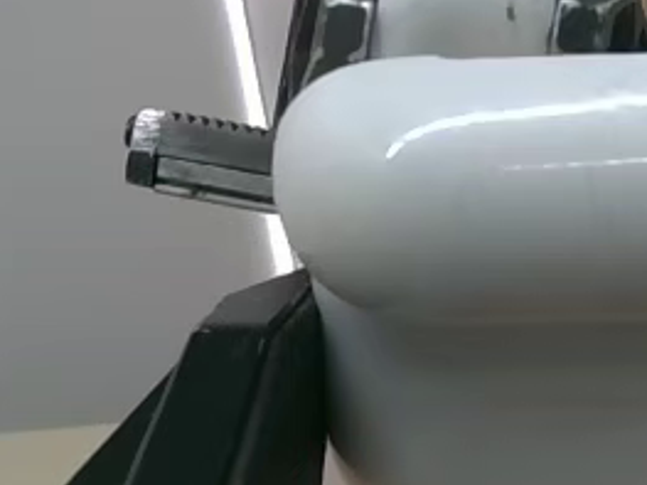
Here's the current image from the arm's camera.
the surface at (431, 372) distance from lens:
9 centimeters
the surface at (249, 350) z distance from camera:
8 centimeters
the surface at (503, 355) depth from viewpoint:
8 centimeters
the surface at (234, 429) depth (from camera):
7 centimeters
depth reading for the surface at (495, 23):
11 centimeters
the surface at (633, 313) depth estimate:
8 centimeters
